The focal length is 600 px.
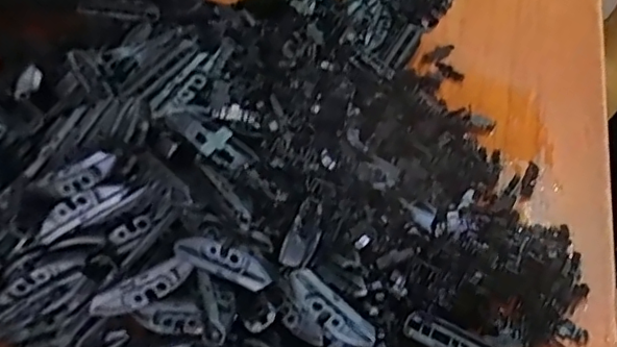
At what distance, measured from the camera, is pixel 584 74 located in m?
0.58

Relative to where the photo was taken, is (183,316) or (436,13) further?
(436,13)

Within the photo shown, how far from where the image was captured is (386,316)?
0.40 m

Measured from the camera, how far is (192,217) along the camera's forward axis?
461 millimetres

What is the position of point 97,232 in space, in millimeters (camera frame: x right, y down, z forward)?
(-150, 46, 498)

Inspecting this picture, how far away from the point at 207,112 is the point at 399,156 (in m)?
0.15

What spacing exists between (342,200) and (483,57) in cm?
26.8

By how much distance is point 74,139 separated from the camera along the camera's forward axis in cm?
51.1

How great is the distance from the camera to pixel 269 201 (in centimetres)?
44.6

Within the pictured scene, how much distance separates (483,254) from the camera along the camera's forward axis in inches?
16.68

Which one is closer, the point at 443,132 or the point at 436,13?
the point at 443,132

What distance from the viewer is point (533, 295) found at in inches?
16.22

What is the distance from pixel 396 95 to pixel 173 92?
7.11 inches

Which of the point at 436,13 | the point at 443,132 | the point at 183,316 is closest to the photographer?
the point at 183,316

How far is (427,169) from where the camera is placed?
46.6cm

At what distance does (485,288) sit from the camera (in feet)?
1.36

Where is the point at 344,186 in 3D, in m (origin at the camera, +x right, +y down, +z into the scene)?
(0.029, 0.010, 0.446)

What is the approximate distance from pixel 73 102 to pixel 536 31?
0.45m

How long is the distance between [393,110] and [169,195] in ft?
0.60

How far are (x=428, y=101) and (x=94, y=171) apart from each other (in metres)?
0.26

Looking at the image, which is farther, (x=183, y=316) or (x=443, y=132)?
(x=443, y=132)

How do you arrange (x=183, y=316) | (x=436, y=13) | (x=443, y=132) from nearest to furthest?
(x=183, y=316) → (x=443, y=132) → (x=436, y=13)

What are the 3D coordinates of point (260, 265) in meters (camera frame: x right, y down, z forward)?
(-0.029, 0.062, 0.420)
